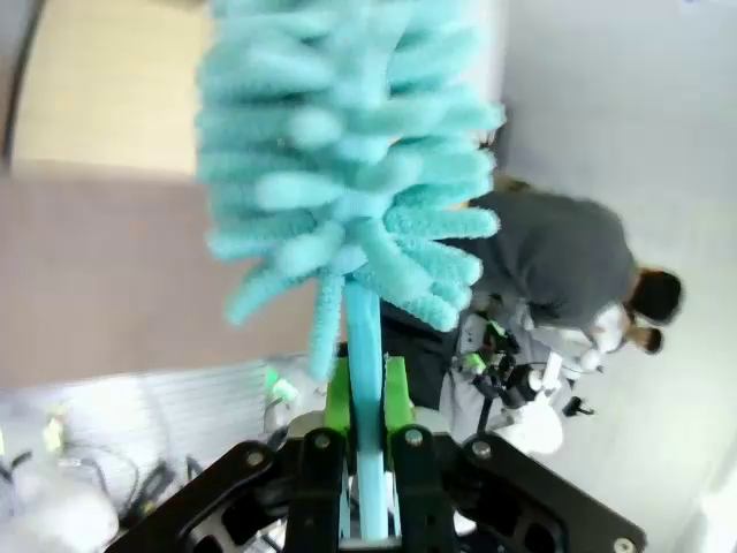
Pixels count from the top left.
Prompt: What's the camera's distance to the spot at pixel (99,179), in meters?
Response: 0.602 m

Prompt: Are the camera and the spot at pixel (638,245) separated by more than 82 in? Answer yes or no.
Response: yes

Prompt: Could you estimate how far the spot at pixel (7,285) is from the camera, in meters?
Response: 0.507 m

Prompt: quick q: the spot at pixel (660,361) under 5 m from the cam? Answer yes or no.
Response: yes

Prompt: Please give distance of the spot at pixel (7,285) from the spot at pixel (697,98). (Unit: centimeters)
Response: 377.5 cm

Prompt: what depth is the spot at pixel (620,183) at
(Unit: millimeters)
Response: 2795 mm

